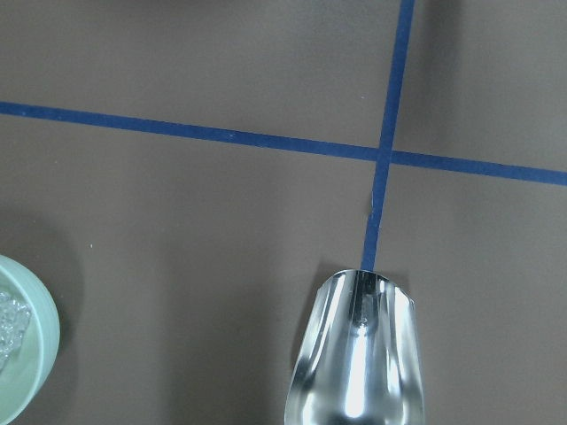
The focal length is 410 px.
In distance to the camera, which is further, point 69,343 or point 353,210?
point 69,343

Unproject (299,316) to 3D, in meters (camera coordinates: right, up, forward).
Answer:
(0.011, -0.084, 0.325)

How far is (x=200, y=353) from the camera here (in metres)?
0.332

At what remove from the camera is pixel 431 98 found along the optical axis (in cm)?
31.0

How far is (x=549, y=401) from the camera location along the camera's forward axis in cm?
31.4

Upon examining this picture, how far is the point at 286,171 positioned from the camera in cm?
32.0

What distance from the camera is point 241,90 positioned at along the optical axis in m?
0.319

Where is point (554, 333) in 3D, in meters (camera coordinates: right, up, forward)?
(0.206, -0.094, 0.312)

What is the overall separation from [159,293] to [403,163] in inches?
8.64

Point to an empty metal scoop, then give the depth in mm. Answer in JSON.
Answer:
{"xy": [359, 354], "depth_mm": 295}

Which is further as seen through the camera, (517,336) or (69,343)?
(69,343)

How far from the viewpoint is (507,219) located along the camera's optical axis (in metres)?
0.310

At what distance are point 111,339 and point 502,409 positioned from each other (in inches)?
12.45

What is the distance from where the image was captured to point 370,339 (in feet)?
0.975

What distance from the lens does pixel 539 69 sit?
0.304 m

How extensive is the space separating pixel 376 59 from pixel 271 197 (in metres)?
0.132

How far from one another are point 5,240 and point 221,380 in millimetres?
212
